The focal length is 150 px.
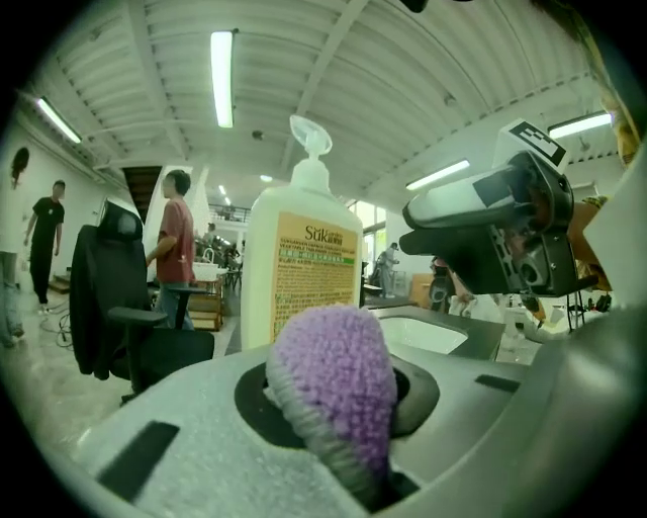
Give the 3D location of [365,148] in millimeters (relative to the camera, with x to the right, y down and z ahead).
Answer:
(611, -1862, 2203)

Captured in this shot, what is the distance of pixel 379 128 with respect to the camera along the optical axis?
1.759 meters

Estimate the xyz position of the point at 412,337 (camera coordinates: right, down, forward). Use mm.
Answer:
(313, 292, 494)

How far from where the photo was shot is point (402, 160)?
2354mm

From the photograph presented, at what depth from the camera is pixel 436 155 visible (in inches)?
78.76

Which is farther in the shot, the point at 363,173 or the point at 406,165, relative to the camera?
the point at 363,173

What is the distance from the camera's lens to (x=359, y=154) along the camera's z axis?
237.5cm

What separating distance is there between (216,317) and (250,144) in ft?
9.191

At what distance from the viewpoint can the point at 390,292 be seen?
13.374ft

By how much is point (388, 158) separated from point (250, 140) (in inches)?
95.66

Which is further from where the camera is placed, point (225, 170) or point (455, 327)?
point (225, 170)

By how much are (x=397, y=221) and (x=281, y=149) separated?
4.167m

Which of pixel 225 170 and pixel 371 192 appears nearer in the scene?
pixel 225 170

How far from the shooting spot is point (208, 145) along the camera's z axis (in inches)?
77.17

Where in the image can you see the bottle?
(300, 258)

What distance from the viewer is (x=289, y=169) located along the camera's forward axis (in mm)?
2805

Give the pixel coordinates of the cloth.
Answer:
(340, 380)

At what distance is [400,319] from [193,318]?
2.367 m

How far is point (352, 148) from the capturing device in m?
2.239
